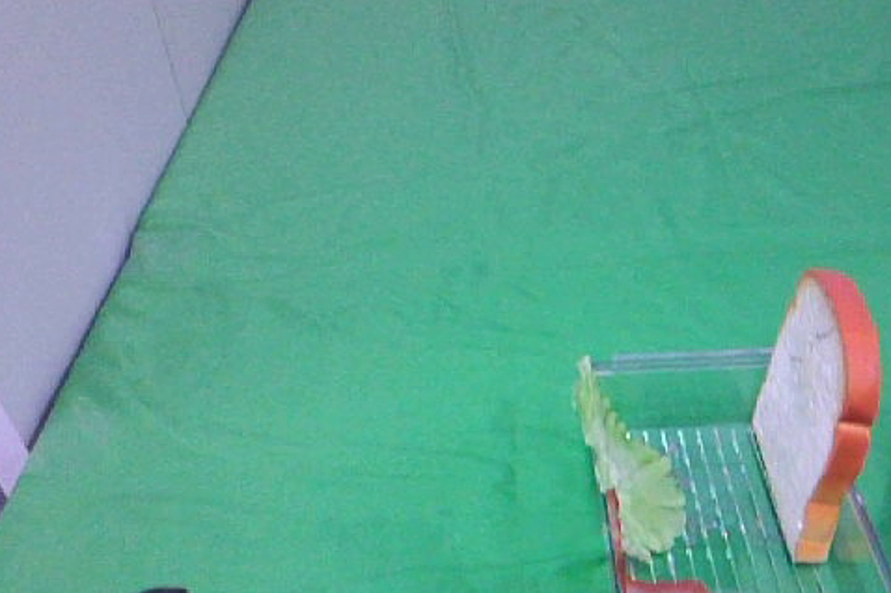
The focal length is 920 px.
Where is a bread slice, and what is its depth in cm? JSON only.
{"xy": [821, 390], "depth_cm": 45.7}
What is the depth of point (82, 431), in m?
0.566
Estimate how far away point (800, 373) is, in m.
0.484
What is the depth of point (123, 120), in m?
0.714
